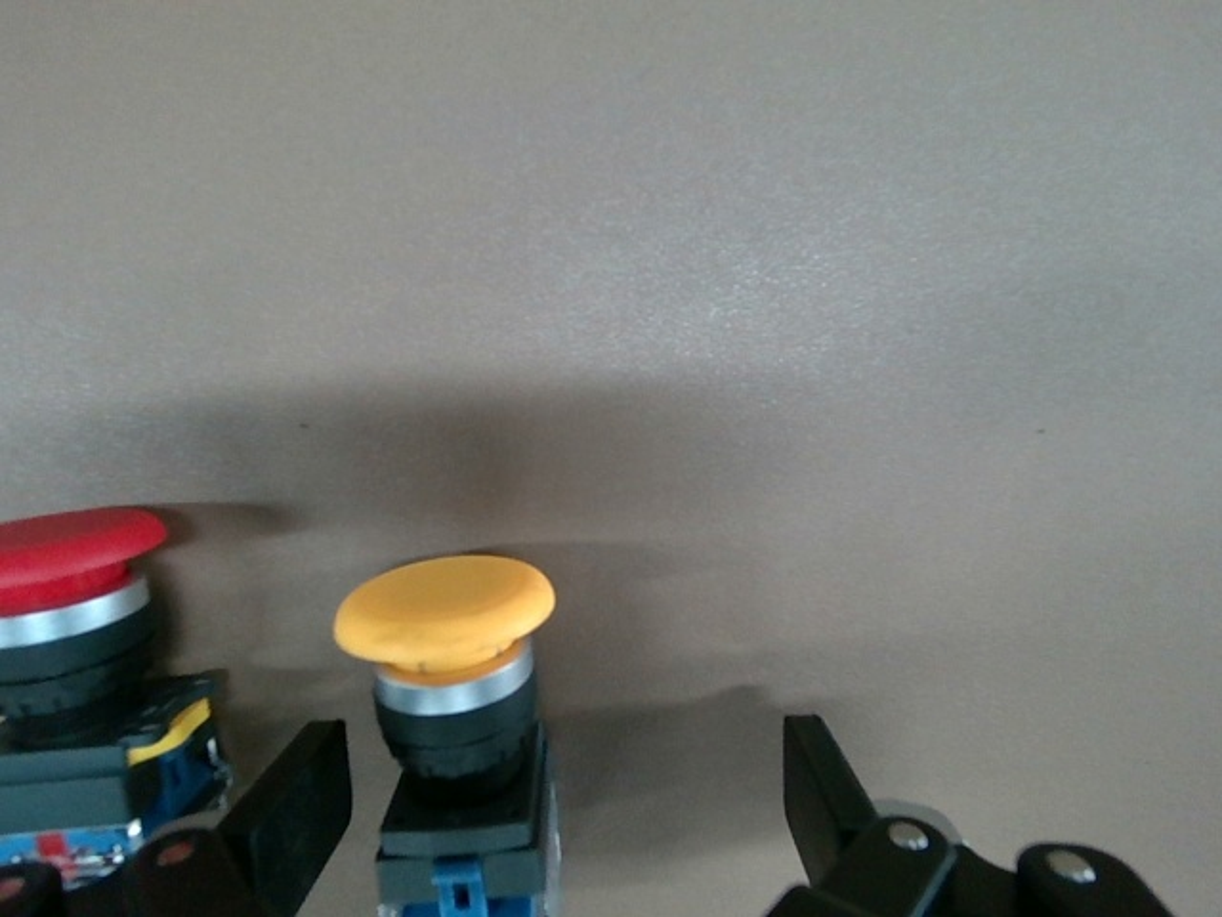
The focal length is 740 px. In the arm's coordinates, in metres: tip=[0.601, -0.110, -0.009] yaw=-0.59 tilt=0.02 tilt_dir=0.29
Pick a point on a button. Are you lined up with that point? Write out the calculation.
Button: pixel (443, 614)
Spot straight below the gripper: (566, 730)
Error right in the image ~ -0.019 m
Error up in the image ~ 0.036 m
Image right, in the arm's axes = (cos(yaw), sin(yaw)) = (cos(-0.59), sin(-0.59)) = (0.831, -0.556)
Image up, in the arm's axes = (-sin(yaw), cos(yaw)) = (0.556, 0.831)
Move = error right * image right + error up * image up = -0.019 * (0.831, -0.556) + 0.036 * (0.556, 0.831) = (0.004, 0.040) m
Goal = tip + move = (0.601, -0.110) + (0.004, 0.040) = (0.605, -0.070) m
Length of the move = sqrt(0.004**2 + 0.040**2) = 0.040 m
Lined up (within 0.02 m)? 0.040 >= 0.02, so no
